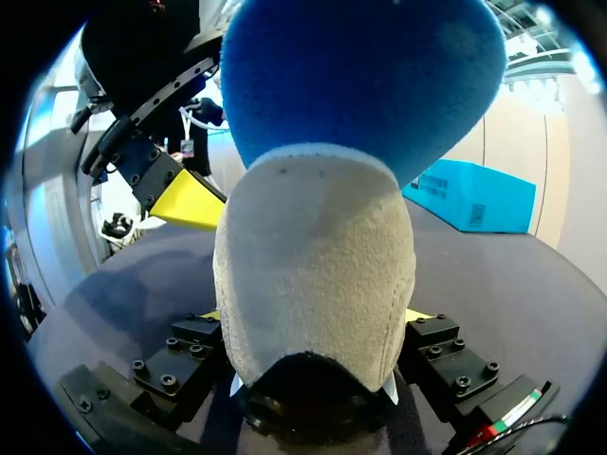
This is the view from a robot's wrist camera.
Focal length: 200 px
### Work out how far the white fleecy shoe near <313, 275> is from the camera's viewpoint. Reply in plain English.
Somewhere near 0.052 m.

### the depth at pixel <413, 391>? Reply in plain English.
I'd estimate 0.082 m.

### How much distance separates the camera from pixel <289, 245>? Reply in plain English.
About 0.053 m.

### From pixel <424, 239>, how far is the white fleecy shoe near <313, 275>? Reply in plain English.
They're about 0.305 m apart.

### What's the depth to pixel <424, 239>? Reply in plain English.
About 0.298 m.

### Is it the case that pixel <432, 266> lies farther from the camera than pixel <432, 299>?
yes

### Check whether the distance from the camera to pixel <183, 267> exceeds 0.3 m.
no

